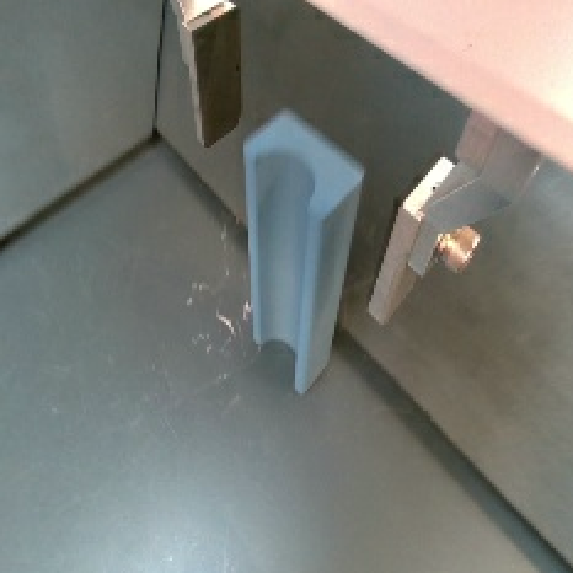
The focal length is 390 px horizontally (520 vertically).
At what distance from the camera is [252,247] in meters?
0.165

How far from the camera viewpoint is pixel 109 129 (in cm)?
26.4

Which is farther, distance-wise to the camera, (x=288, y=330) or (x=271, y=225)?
(x=288, y=330)

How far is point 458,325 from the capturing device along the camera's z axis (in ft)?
0.600

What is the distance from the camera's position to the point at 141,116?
276mm

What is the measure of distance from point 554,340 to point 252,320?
5.65 inches

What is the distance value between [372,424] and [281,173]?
11.0cm

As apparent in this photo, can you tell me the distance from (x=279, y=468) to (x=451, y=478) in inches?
3.22

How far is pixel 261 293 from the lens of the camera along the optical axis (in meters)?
0.186

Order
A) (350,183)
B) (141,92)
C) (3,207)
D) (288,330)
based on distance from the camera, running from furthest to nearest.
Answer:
(141,92) → (3,207) → (288,330) → (350,183)

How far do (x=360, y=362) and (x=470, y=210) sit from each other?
0.125 metres

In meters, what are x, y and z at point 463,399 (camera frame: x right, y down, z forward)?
(0.082, 0.039, 0.181)

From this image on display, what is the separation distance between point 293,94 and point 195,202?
8.7 centimetres

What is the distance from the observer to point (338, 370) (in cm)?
21.0

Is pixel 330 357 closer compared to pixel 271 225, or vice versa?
pixel 271 225

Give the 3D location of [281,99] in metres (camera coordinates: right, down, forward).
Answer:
(-0.003, -0.084, 0.230)

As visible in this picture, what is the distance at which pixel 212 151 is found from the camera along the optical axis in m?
0.254

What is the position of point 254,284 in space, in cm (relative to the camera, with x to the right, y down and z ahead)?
(-1.5, -0.1, 18.0)

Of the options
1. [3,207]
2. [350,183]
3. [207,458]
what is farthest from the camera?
[3,207]

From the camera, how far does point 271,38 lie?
23.4 centimetres

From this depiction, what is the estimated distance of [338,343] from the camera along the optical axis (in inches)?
8.54

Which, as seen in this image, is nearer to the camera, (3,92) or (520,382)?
(520,382)

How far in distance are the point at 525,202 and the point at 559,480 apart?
89 mm
